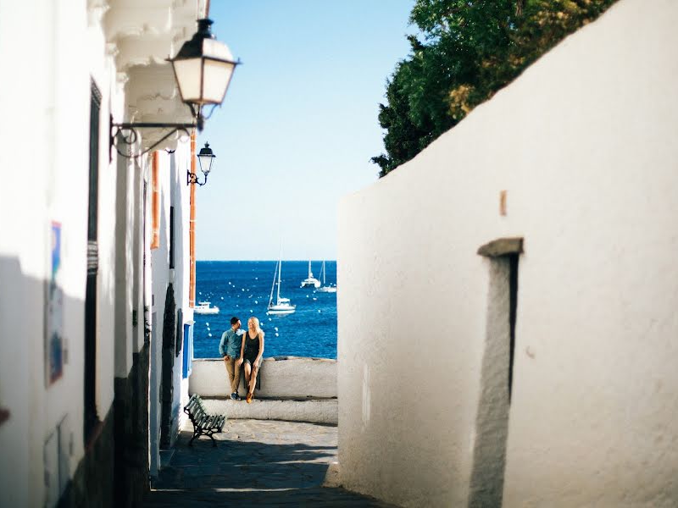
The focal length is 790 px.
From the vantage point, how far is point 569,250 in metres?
4.59

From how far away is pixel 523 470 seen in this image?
5.27m

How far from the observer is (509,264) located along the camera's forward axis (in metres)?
5.96

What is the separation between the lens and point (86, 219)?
5.16 m

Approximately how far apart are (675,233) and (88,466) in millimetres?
3872

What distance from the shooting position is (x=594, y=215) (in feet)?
13.9

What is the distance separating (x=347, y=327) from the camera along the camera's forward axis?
37.3ft

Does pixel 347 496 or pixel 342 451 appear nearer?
pixel 347 496

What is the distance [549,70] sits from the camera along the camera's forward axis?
192 inches

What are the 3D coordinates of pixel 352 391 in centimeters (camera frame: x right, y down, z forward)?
(20, 195, 1114)

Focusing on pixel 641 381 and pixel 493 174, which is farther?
pixel 493 174

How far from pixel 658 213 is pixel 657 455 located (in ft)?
3.73

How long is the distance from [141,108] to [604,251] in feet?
19.8

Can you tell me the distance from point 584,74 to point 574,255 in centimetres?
102

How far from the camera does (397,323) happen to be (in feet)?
28.5

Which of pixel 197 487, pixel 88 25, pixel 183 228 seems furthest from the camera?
pixel 183 228

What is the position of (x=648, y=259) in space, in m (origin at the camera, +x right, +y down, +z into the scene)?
(1.48, 0.03, 3.76)

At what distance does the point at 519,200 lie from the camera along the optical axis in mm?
5296

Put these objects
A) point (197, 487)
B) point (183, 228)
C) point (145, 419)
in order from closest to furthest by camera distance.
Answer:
point (145, 419) → point (197, 487) → point (183, 228)

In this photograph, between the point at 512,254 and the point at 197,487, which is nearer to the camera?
the point at 512,254

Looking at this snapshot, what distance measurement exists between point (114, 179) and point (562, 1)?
6.98 m

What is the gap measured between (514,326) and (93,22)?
3.74 m

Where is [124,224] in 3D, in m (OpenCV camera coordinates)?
(-2.18, -0.30, 7.98)
